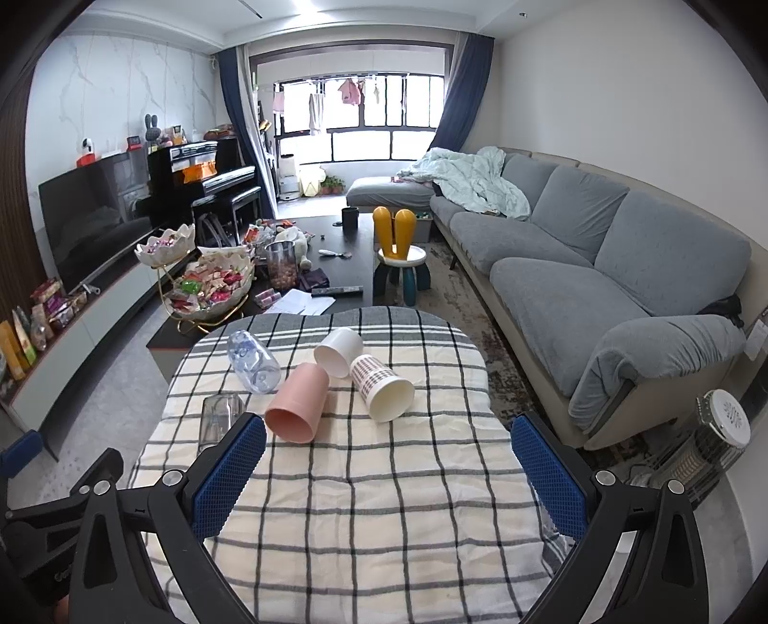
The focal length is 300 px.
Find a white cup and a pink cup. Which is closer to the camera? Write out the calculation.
White cup: pixel (339, 358), depth: about 45.2 cm
Pink cup: pixel (298, 403), depth: about 35.6 cm
Comparison: 35.6 < 45.2
Closer to the camera: pink cup
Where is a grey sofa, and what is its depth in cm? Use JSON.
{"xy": [600, 269], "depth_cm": 113.6}
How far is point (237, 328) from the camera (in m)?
0.589
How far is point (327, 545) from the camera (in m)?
0.266
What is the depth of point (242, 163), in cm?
276.7
